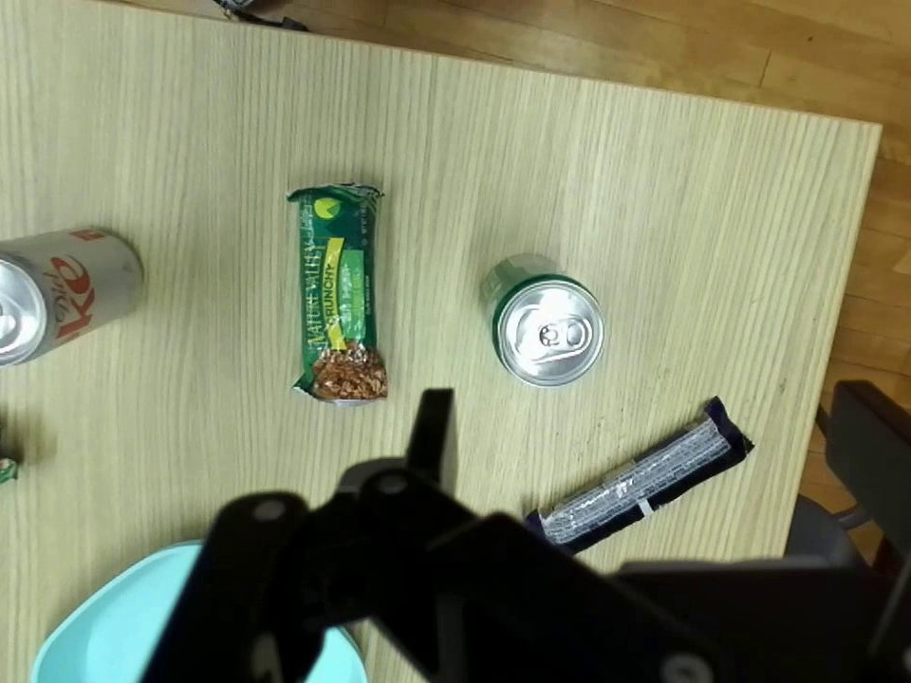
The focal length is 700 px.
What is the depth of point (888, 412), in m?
0.137
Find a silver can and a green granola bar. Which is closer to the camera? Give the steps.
Silver can: at (24, 292), depth: about 30.7 cm
Green granola bar: at (343, 378), depth: about 41.9 cm
Depths: 30.7 < 41.9
Closer: silver can
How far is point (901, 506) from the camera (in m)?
0.131
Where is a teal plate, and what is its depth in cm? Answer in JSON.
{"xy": [100, 646], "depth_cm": 46.2}
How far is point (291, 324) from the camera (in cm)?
42.8
